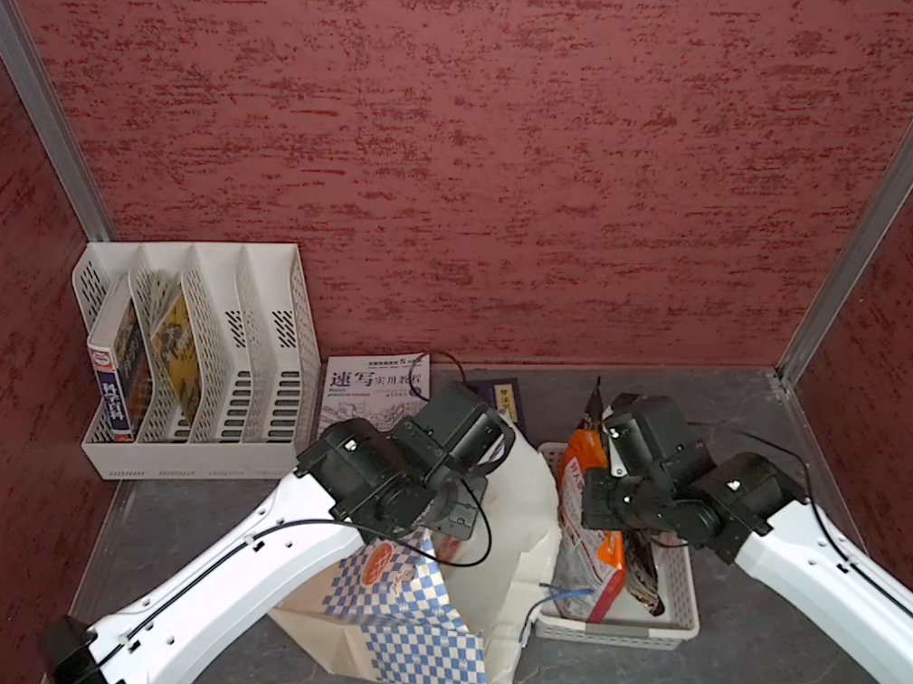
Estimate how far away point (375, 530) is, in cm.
48.4
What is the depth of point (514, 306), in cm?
116.0
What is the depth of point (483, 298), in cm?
114.4
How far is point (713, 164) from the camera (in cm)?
95.7
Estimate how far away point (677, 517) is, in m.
0.547
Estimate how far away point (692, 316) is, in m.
1.184
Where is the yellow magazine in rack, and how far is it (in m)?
(173, 339), 1.009 m
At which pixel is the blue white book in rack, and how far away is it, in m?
(118, 342), 0.937 m
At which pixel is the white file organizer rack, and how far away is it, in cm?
(172, 326), 99.8 cm
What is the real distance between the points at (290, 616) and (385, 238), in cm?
59.9
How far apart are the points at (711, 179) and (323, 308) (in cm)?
65.9
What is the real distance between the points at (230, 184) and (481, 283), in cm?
42.6
